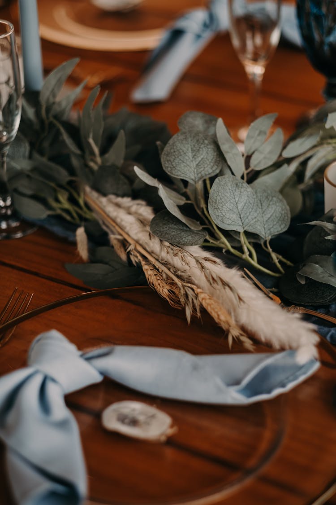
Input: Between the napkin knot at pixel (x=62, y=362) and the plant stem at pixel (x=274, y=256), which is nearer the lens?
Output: napkin knot
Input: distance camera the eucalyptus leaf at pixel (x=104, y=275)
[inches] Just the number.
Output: 37.4
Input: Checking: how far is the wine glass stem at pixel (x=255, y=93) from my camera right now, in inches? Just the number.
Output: 52.5
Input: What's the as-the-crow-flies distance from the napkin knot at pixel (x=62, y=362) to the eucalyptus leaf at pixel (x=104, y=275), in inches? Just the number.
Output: 7.5
